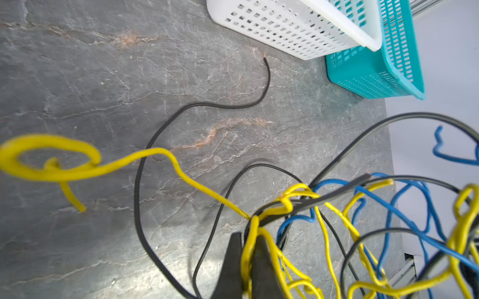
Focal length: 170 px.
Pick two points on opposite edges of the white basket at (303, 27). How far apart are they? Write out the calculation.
Actual size ≈ 21.1 cm
Edges: (233, 29), (381, 29)
Size in the image = 381 - 233 = 148 px
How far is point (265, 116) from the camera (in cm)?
24.1
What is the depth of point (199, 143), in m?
0.182
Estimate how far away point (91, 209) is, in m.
0.128
